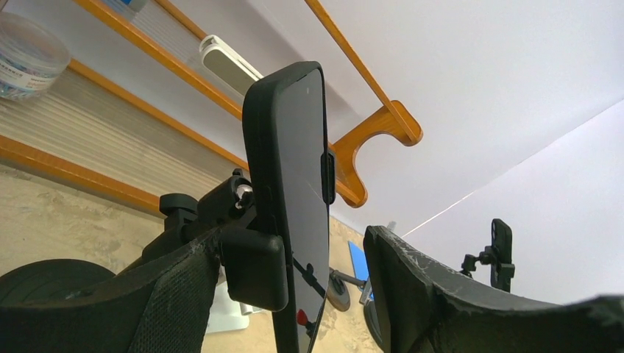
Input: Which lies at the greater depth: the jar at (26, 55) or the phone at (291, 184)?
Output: jar
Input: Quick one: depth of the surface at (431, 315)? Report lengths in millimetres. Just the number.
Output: 80
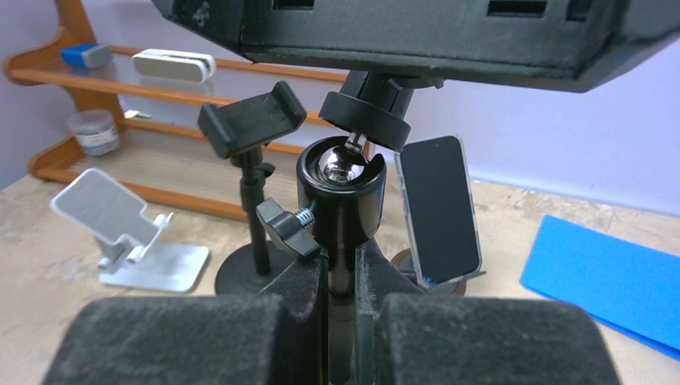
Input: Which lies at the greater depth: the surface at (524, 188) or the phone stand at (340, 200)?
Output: surface at (524, 188)
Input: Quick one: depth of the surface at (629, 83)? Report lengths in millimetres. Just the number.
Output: 471
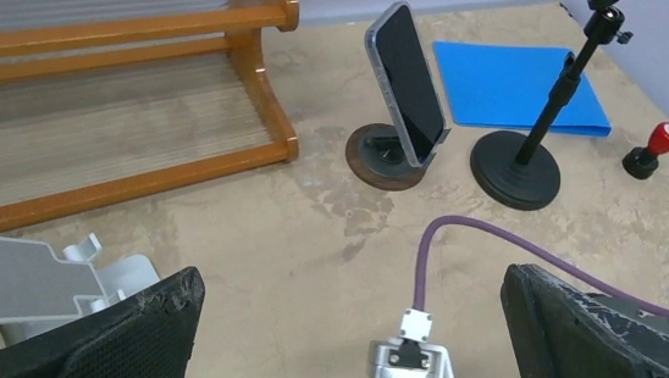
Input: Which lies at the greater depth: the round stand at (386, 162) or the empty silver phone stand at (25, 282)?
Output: round stand
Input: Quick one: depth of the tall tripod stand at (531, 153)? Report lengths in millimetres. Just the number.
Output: 577
